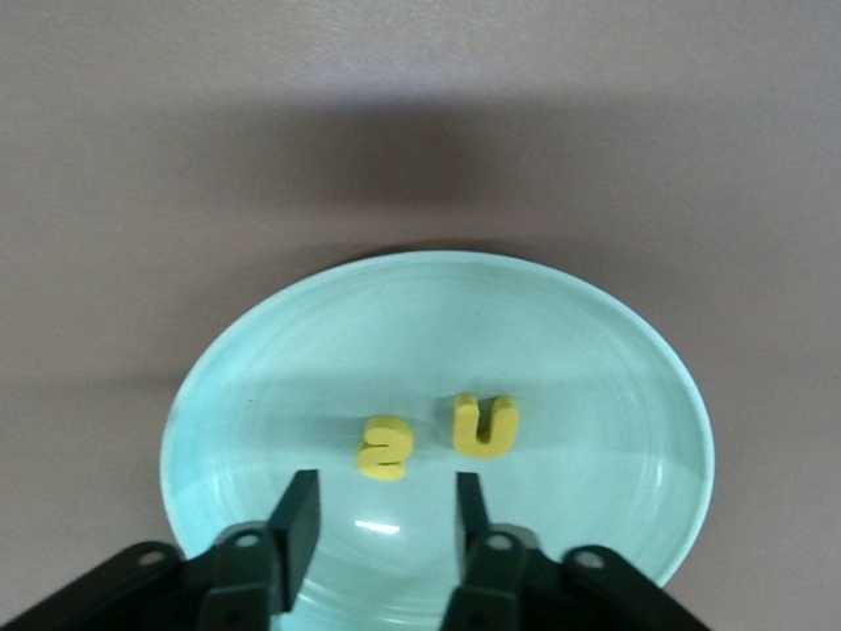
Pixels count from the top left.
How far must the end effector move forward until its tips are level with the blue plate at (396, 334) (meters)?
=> 0.022 m
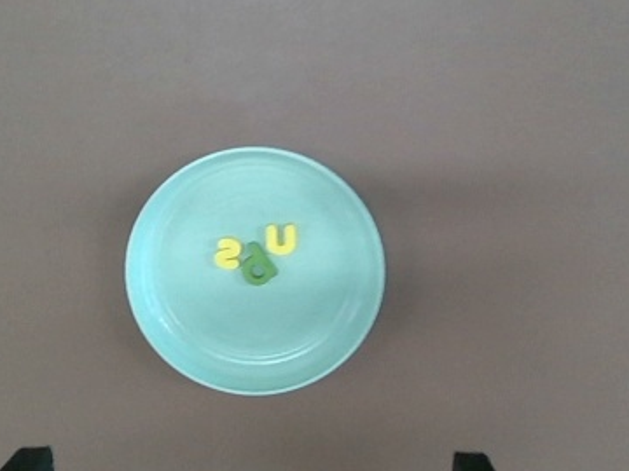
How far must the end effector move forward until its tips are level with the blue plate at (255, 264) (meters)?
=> 0.376 m
